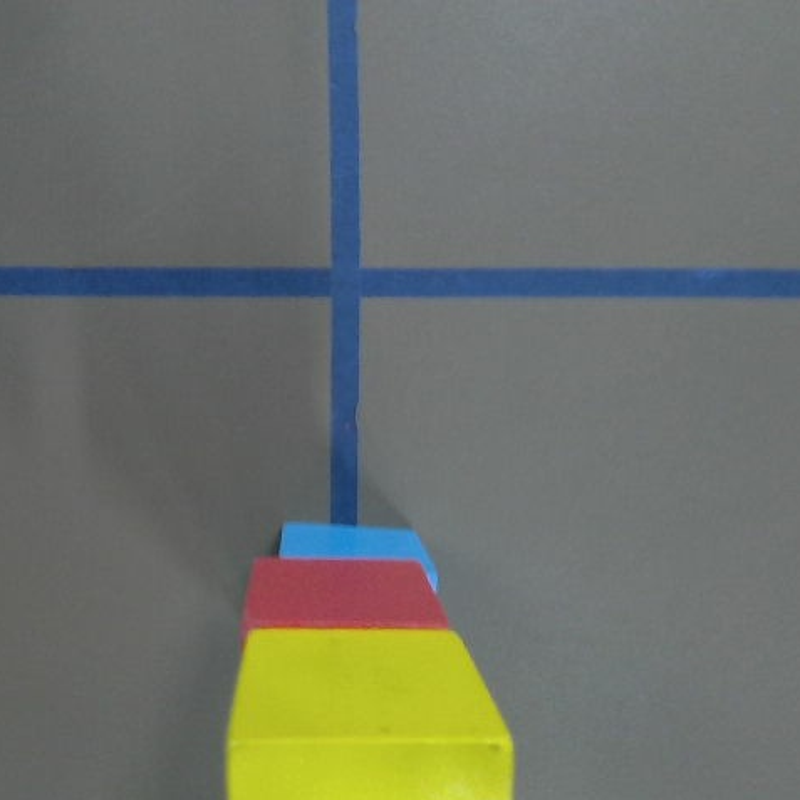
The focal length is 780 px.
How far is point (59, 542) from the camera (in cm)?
28.0
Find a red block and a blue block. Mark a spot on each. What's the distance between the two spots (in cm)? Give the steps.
Red block: at (292, 594), depth ~ 19.1 cm
Blue block: at (304, 540), depth ~ 26.4 cm
Difference across the image ~ 0.2 cm
Depth difference = 26.4 - 19.1 = 7.3 cm
Total distance = sqrt(difference across the image**2 + depth difference**2) = sqrt(0.2**2 + 7.3**2) = 7.3 cm
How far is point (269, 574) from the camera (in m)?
0.202
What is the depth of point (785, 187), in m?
0.266
